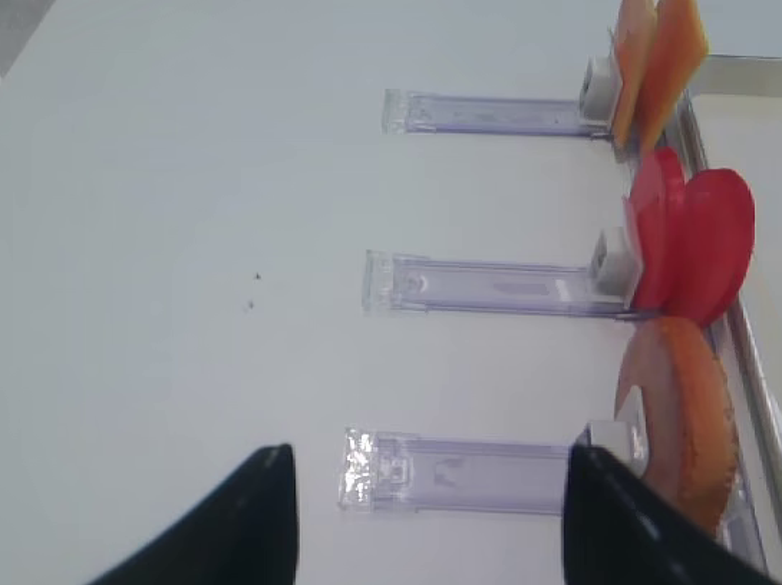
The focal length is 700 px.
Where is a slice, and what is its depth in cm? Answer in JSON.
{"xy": [669, 362], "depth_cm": 26.1}
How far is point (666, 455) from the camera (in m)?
0.257
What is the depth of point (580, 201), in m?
0.440
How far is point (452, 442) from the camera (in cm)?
34.2
